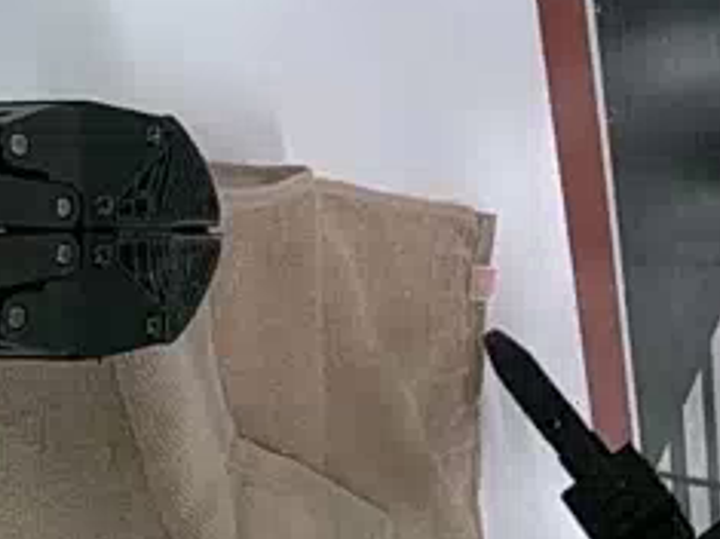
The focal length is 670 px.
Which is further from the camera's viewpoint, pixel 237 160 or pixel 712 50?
pixel 712 50

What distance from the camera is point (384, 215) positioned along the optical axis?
1.412 feet

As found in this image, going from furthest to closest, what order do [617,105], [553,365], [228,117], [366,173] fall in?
[617,105] > [553,365] > [366,173] > [228,117]

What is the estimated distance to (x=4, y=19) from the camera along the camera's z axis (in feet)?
0.898

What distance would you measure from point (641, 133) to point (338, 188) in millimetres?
3464

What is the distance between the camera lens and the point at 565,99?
2.619 metres

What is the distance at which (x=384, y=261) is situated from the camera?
436 millimetres

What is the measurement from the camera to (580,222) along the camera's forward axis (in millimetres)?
2800

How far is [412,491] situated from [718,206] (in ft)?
17.708

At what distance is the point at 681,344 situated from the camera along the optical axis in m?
4.183

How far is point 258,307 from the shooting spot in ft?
1.211

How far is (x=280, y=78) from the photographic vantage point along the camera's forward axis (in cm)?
37.4

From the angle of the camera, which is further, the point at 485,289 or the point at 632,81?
the point at 632,81

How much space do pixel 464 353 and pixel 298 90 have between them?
233 millimetres

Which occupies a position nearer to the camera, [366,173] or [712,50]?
[366,173]

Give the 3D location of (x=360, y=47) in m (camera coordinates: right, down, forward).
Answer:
(0.001, -0.142, 0.421)

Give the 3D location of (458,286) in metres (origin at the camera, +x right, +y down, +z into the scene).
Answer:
(0.073, 0.012, 0.485)

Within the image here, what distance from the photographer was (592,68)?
284.5 centimetres

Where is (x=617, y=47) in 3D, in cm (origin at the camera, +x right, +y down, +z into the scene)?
(127.3, -110.0, 310.0)

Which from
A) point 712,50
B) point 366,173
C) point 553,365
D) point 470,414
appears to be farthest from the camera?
point 712,50

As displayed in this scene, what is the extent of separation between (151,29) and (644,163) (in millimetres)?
3633

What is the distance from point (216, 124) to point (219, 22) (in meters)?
0.052

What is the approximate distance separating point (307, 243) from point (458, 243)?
13.8 centimetres
